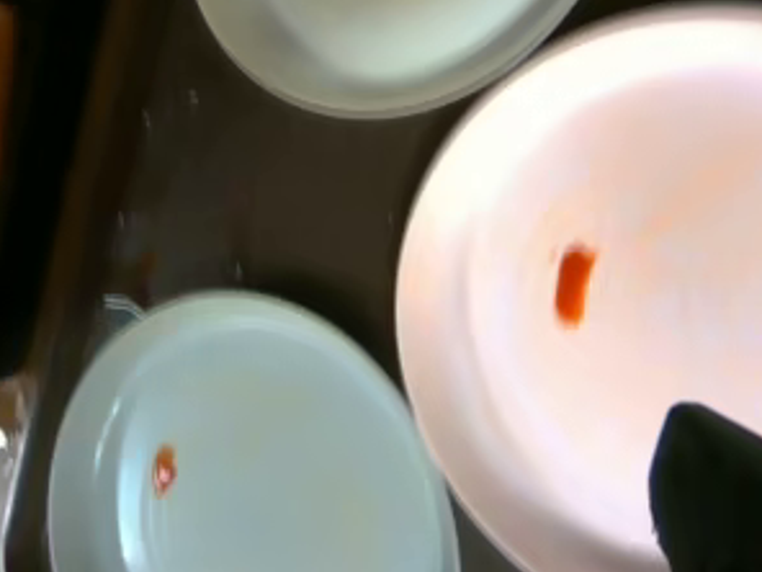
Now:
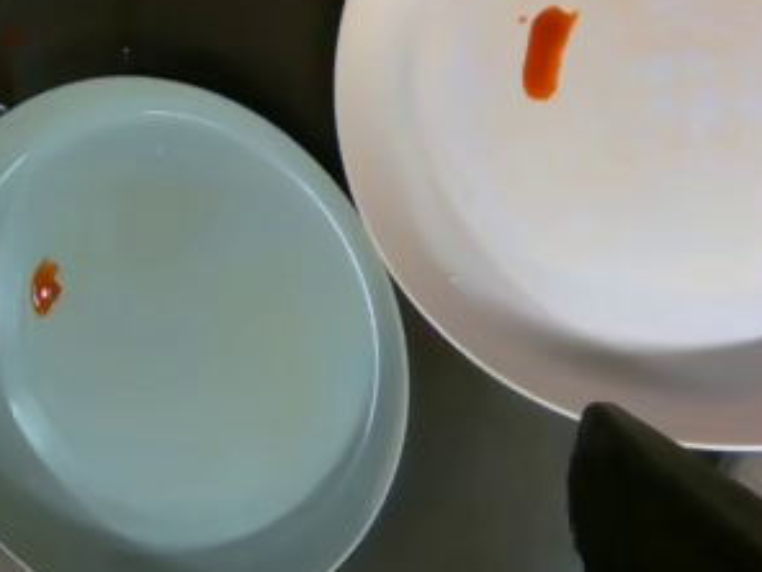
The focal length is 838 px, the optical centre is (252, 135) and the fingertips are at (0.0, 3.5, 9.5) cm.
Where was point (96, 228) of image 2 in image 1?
[208, 422]
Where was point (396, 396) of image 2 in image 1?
out of view
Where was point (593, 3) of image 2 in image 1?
[611, 247]
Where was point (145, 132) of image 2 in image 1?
[247, 340]
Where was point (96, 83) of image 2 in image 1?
[211, 298]
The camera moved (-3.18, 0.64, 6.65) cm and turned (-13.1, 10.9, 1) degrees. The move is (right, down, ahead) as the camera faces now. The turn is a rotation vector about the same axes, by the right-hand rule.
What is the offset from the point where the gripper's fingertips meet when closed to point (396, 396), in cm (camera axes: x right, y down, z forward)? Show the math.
In image 1: out of view, so can't triangulate
Depth ≈ 26.0 cm
Right of the camera = (x - centre x) · depth / focal length = (396 - 252) · 26.0 / 838 = 4.5 cm
Down from the camera = (y - centre y) · depth / focal length = (396 - 135) · 26.0 / 838 = 8.1 cm
Offset = (right, down, depth) - fingertips = (4.5, 8.1, 26.0) - (0.0, 3.5, 9.5) = (4.5, 4.6, 16.5) cm
Between the fingers? no
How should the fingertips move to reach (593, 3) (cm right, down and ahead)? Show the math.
In image 1: (611, 247)
Lens distortion: small
Without the rotation = (611, 247) rotated by (13.1, -10.9, -1) degrees = (433, 48)
Shift in x = 433 - 593 = -160 px
Pixels from centre = 433 - 252 = 181 px
Depth = (focal length · move right - pixels from centre · move ahead) / shift = (838 · (-3.18) - 181 · 6.65) / (-160) = (-2664.84 - 1203.65) / (-160) = -3868.49 / (-160) = 24.2 cm
Right of the camera = (x - centre x) · depth / focal length = (593 - 252) · 24.2 / 838 = 9.8 cm
Down from the camera = (y - centre y) · depth / focal length = (3 - 135) · 24.2 / 838 = -3.8 cm
Offset = (right, down, depth) - fingertips = (9.8, -3.8, 24.2) - (0.0, 3.5, 9.5) = (9.8, -7.3, 14.7) cm
Between the fingers? no
